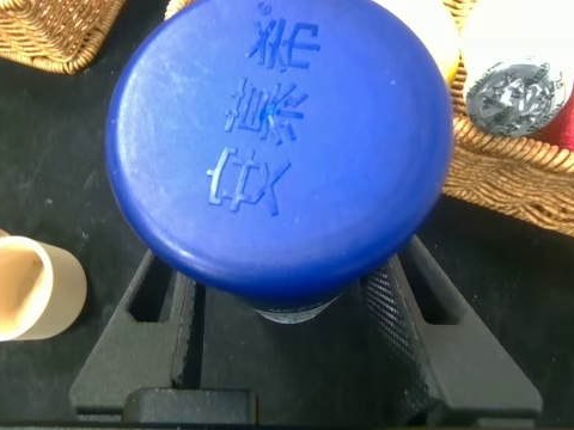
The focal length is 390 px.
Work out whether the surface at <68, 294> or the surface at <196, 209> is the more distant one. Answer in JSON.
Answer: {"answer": "surface at <68, 294>"}
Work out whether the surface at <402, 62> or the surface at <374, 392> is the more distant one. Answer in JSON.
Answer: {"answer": "surface at <374, 392>"}
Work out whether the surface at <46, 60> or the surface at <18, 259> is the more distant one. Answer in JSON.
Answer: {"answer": "surface at <46, 60>"}
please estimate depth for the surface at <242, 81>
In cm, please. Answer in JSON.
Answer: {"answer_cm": 6.5}
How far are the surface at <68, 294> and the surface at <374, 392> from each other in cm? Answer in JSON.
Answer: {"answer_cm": 17.2}
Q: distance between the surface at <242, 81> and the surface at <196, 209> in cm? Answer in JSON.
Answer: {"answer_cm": 2.3}
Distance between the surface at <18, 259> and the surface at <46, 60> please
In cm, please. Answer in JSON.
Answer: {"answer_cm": 14.9}
